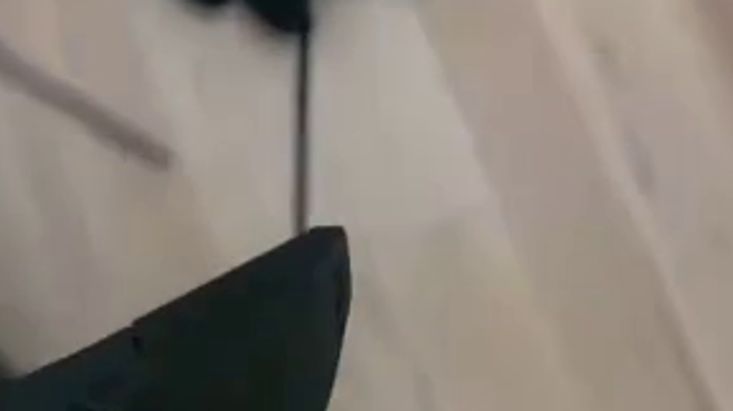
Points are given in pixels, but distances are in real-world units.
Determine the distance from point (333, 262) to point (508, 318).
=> 18.5 centimeters
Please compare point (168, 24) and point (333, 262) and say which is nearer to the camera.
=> Point (333, 262)
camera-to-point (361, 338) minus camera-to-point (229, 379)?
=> 19.7 centimeters
